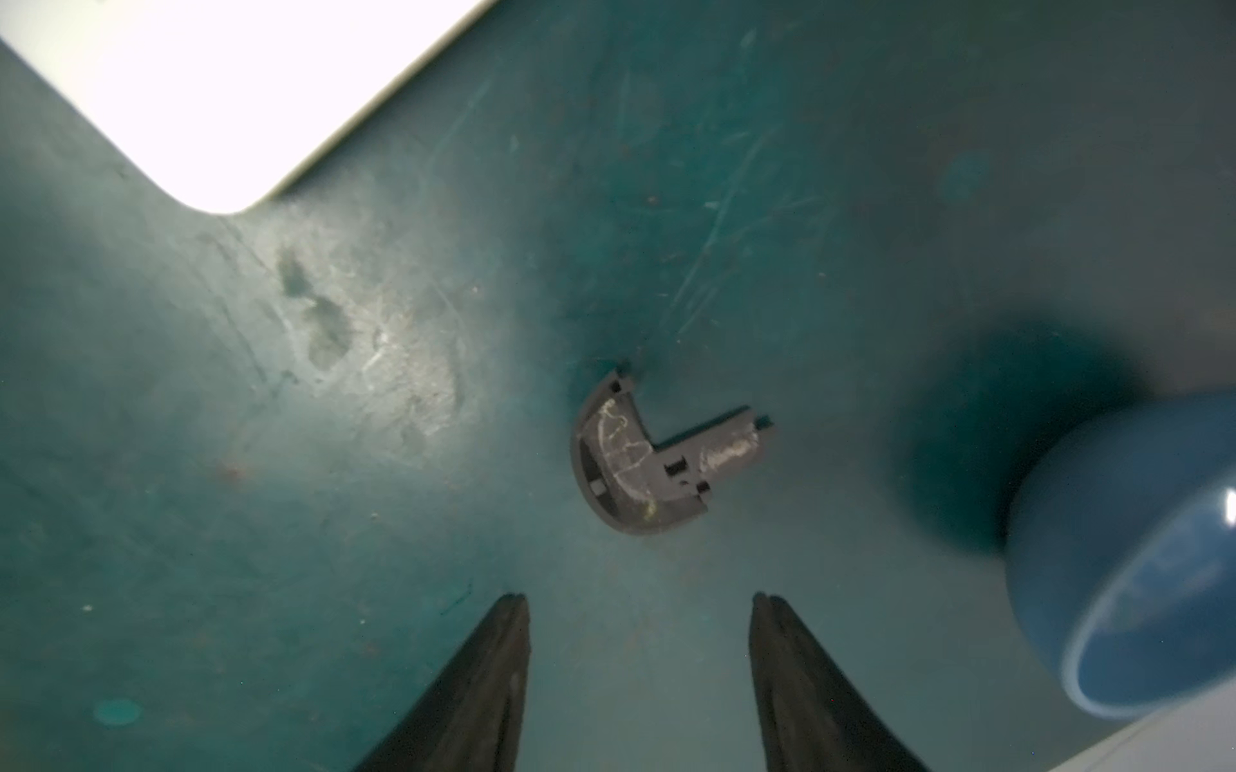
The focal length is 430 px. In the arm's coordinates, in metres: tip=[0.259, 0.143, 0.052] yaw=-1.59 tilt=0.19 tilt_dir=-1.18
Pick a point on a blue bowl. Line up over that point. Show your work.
Blue bowl: pixel (1122, 521)
Going straight down, the gripper lands at: (606, 506)
Offset right in the picture ≈ 0.161 m
Offset up in the picture ≈ -0.007 m
Picture right, in the arm's axes = (cos(yaw), sin(yaw)) = (cos(-1.59), sin(-1.59)) = (-0.019, -1.000)
Picture up, in the arm's axes = (-sin(yaw), cos(yaw)) = (1.000, -0.019)
Move = offset right × picture right + offset up × picture up = 0.161 × (-0.019, -1.000) + (-0.007) × (1.000, -0.019) = (-0.010, -0.161) m
Target = tip + move = (0.259, 0.143) + (-0.010, -0.161) = (0.249, -0.018) m
Length of the move = √((-0.010)² + (-0.161)²) = 0.161 m
Lined up already (within 0.02 m)? 0.161 ≥ 0.02, so no
